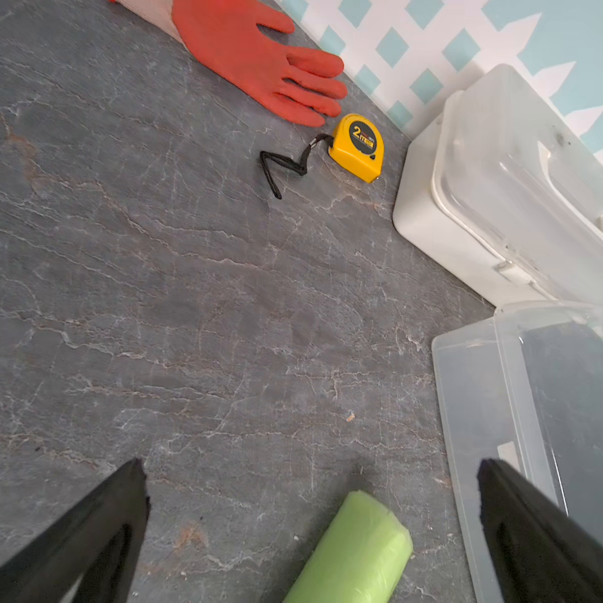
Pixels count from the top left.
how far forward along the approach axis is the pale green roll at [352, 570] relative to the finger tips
Approx. 5.4cm
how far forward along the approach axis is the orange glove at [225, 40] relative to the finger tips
Approx. 31.3cm
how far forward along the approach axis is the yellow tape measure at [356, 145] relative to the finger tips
Approx. 30.8cm
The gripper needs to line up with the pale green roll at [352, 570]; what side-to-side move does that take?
Right: 2.8cm
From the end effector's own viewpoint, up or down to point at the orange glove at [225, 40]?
Up
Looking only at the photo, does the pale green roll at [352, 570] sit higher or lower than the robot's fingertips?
Lower
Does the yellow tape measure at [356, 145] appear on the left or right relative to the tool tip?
Right
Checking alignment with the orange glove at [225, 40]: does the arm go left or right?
Left
